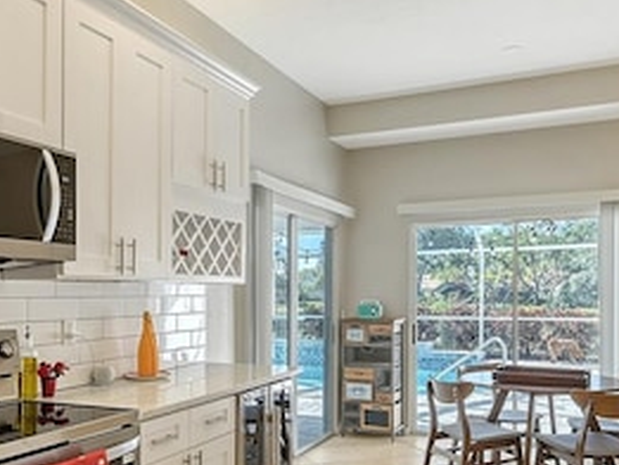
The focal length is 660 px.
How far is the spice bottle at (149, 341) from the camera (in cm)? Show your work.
Opposite edges: (149, 311), (148, 379)
True size ≈ 33.1 cm
Size in the image = √((149 − 148)² + (379 − 311)²) = 68 px
Depth = focal length × true size / size in the image = 660 × 33.1 / 68 = 321.3 cm
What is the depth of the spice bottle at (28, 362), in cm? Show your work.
Opposite edges: (29, 325), (29, 400)
True size ≈ 28.0 cm
Size in the image = 400 − 325 = 75 px
Depth = focal length × true size / size in the image = 660 × 28.0 / 75 = 246.4 cm
